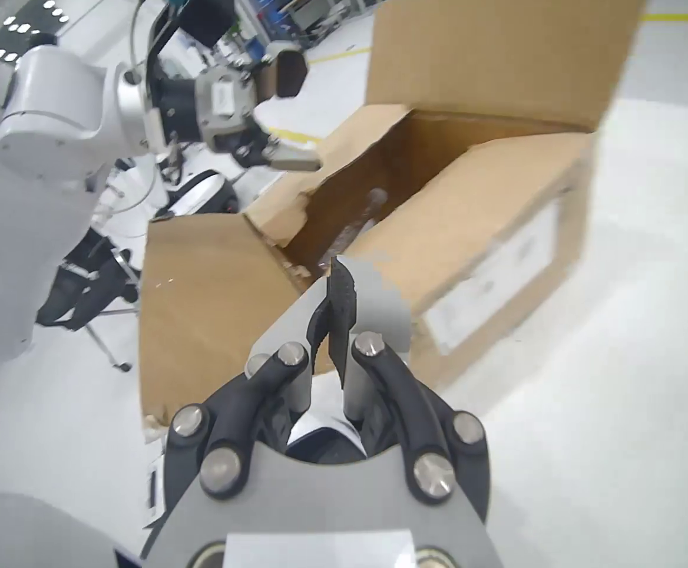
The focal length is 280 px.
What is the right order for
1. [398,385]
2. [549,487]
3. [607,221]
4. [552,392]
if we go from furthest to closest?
[607,221] > [552,392] > [549,487] > [398,385]

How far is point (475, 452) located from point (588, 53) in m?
0.265

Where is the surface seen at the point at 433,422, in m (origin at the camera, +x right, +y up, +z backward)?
(0.021, -0.033, -0.067)

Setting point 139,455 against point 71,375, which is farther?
point 71,375

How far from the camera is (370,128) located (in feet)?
1.099

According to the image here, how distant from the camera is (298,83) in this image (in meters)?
0.304

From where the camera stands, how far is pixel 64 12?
13.318ft

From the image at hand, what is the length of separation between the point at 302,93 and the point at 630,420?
3.818 m

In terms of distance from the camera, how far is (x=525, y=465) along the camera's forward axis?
0.771ft

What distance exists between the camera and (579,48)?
180 millimetres

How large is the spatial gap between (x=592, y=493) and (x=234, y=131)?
423mm

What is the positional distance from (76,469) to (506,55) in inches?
100.28

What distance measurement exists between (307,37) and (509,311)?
18.425 feet

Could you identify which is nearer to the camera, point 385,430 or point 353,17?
point 385,430

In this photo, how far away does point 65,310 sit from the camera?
5.102ft

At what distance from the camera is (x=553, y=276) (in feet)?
0.916

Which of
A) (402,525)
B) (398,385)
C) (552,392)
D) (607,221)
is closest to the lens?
(402,525)

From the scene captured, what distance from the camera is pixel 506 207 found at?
203 mm

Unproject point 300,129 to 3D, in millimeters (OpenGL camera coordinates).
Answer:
(-425, 1441, -2587)

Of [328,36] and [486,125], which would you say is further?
[328,36]

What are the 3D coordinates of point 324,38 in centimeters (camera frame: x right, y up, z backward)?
(-32.5, 390.1, -426.0)

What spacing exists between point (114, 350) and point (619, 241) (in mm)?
2734

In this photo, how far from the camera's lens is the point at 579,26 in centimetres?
17.5
